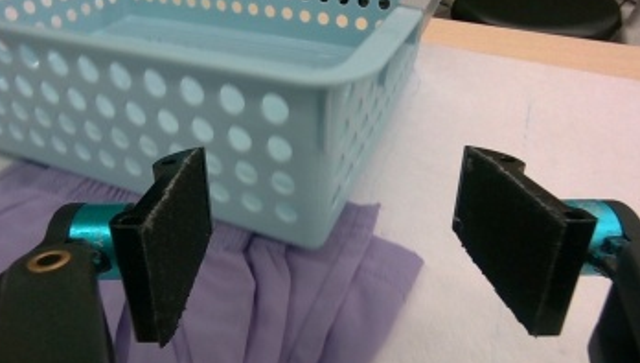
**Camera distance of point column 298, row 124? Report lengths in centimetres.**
12.7 cm

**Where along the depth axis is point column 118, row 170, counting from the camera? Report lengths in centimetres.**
19.0 cm

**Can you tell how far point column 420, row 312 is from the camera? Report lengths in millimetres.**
173 mm

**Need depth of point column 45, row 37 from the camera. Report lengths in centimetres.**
15.4 cm

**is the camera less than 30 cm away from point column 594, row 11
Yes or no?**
no

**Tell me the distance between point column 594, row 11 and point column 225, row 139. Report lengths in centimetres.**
91.3 cm

